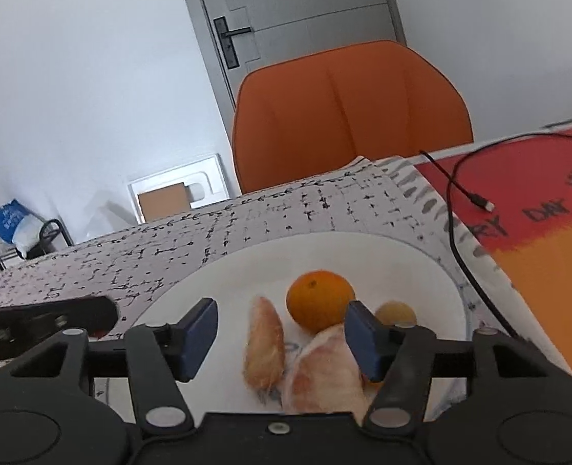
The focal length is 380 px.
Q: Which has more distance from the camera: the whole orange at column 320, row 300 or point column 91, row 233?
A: point column 91, row 233
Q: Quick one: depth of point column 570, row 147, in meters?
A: about 0.392 m
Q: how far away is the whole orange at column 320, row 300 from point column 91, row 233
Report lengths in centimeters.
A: about 166.8 cm
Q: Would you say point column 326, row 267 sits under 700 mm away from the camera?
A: yes
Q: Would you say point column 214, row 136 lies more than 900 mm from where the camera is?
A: yes
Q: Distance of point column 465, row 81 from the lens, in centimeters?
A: about 114.0 cm
